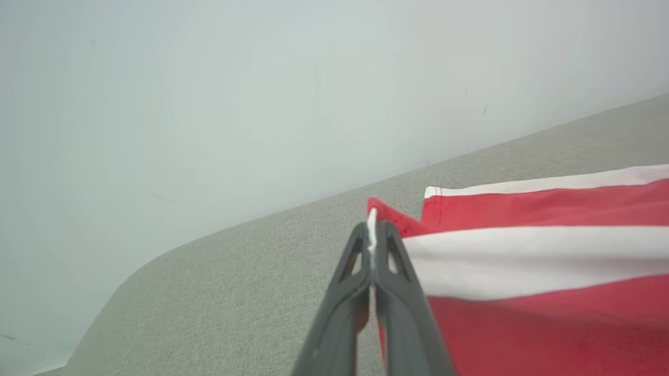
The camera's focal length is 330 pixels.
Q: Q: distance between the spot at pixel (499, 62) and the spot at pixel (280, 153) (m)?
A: approximately 0.417 metres
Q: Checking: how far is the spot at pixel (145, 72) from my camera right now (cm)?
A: approximately 54.6 centimetres
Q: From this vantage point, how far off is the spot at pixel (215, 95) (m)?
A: approximately 0.568 metres
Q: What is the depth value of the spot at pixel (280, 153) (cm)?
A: approximately 61.1 centimetres
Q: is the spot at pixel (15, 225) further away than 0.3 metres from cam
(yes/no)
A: yes
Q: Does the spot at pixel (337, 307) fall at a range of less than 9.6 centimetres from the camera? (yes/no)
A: yes
